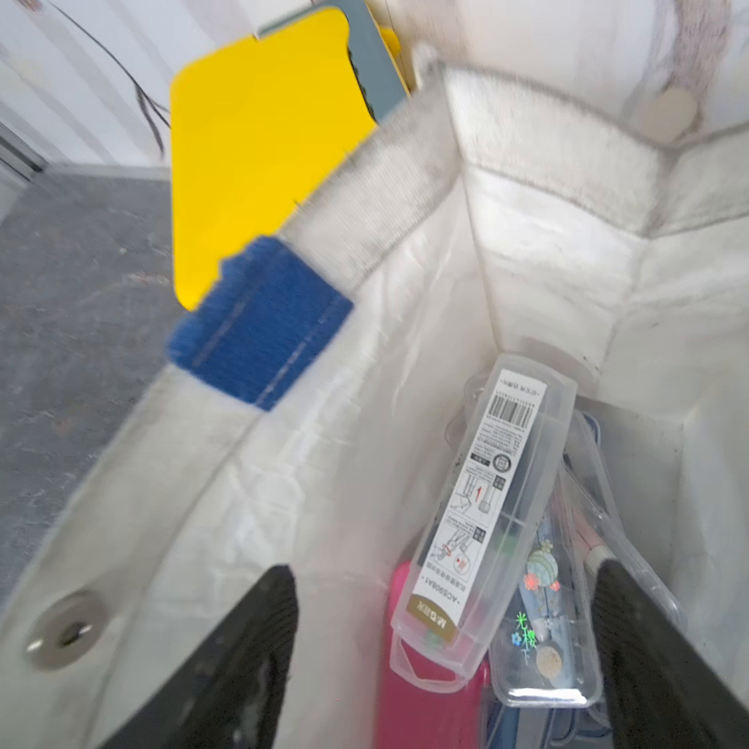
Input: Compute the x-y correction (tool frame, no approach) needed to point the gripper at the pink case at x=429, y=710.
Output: 0.3 centimetres left, 13.6 centimetres down
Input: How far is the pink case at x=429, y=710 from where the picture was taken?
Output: 19.6 centimetres
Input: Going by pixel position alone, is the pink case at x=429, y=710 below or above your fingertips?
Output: below
